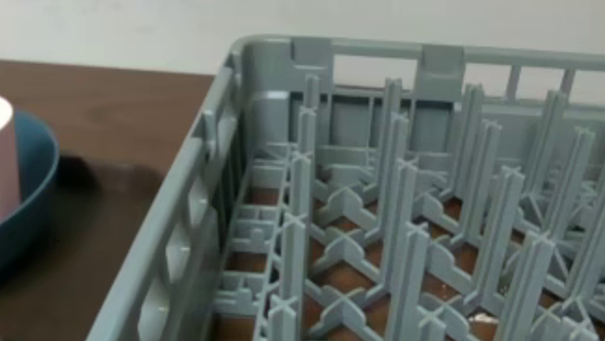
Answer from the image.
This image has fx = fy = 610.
the depth at point <455, 19>?
(A) 22 in
(B) 10 in
Answer: (A) 22 in
How far back from the lens is point <356, 263>?
(A) 14 in
(B) 24 in
Answer: (A) 14 in
Tell me the distance from the camera to point <507, 289>.
(A) 4 in
(B) 2 in
(C) 7 in
(D) 14 in
Answer: (D) 14 in
How far do you reckon point <334, 92> is from point <455, 19>?
(A) 4 in
(B) 8 in
(C) 2 in
(D) 1 in
Answer: (B) 8 in
Say how much deeper point <140, 23> sits than point <334, 92>.
(A) 4 in
(B) 20 in
(C) 7 in
(D) 12 in
Answer: (C) 7 in
Point <356, 263> from point <507, 289>, distance?
(A) 3 in
(B) 5 in
Answer: (A) 3 in
Please compare point <228, 15> and point <324, 233> and say which is nearer to the camera.
(A) point <228, 15>
(B) point <324, 233>
Answer: (B) point <324, 233>
